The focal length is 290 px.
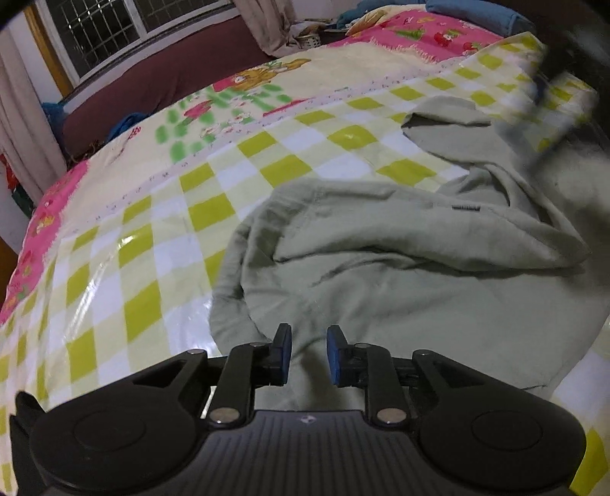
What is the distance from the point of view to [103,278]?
291mm

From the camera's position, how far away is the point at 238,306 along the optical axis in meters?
0.200

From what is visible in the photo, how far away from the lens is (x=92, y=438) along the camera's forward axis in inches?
1.61

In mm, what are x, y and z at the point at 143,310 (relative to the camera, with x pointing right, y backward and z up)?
(-163, -250, -46)

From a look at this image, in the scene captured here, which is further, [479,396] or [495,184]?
[495,184]

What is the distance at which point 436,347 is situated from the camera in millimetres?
172

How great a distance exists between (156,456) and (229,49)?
2.058m

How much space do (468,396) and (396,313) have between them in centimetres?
13.2

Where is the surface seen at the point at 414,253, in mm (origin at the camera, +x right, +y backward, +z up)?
(84, -208, 8)

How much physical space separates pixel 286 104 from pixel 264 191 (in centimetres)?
29.3

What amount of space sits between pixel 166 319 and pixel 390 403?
22.8 centimetres

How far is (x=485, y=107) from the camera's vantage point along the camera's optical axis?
390 millimetres

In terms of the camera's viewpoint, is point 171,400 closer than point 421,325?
Yes

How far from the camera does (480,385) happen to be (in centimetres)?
6.6

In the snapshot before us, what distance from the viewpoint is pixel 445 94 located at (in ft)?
1.469

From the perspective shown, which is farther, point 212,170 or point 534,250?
point 212,170

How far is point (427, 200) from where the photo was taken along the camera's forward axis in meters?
0.221
